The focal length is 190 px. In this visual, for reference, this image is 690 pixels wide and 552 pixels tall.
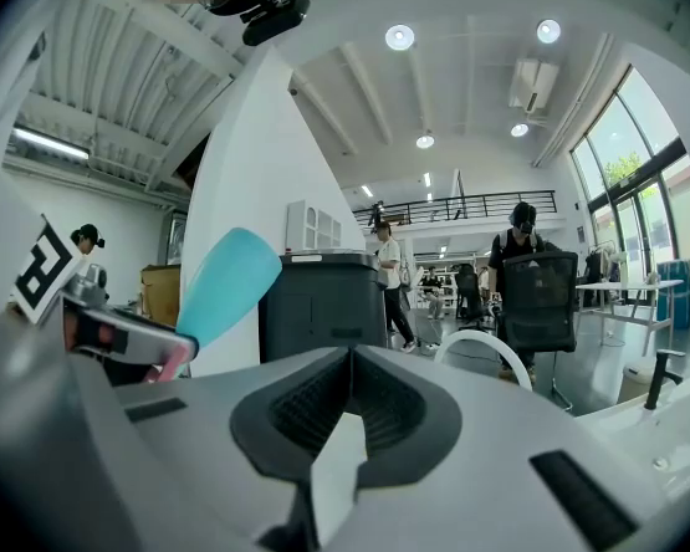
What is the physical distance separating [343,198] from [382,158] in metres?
3.04

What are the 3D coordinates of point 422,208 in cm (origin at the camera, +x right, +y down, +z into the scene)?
(249.3, -217.9, 552.7)

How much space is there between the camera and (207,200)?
62.7cm

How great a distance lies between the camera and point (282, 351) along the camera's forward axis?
2.647ft

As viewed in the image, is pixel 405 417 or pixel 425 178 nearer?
pixel 405 417

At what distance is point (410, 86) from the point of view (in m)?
3.15

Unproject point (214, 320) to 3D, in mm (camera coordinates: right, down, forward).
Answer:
(-134, 47, 173)

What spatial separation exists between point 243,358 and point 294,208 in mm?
1886

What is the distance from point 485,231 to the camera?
457.0 centimetres

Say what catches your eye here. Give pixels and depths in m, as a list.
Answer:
- teal spray bottle [229,282]: 0.183 m

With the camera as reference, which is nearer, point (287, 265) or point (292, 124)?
point (287, 265)

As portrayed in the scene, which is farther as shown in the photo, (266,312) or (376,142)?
(376,142)

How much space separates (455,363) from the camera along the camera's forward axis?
172.9 centimetres

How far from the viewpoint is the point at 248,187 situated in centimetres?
72.1

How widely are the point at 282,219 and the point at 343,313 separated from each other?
1.74m

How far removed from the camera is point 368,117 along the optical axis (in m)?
4.23

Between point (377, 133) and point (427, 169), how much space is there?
1.92 m

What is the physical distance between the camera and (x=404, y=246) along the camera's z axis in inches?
220.46
